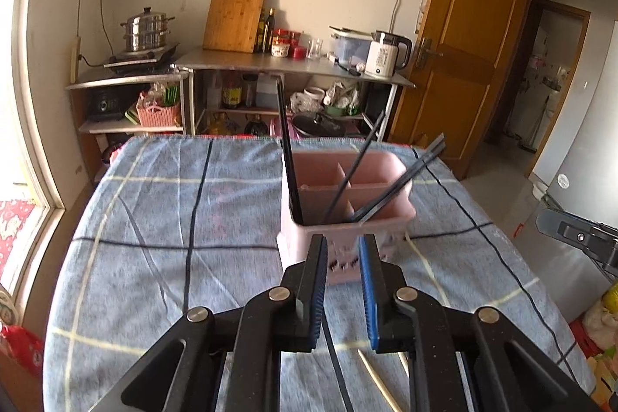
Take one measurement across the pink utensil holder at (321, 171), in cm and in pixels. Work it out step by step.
True size: about 16.7 cm
Edge pixels: (346, 151), (346, 281)
Apparent size = 281 - 151 = 130 px
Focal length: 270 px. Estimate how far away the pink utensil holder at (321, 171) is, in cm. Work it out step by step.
Distance from the camera = focal length * true size / apparent size = 270 * 16.7 / 130 = 34.7 cm
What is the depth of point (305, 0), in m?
1.317
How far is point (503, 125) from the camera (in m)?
2.958
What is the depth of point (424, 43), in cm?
130.4
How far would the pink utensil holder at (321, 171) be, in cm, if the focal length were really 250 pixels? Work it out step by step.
Distance from the camera = focal length * true size / apparent size = 250 * 16.7 / 130 = 32.1 cm
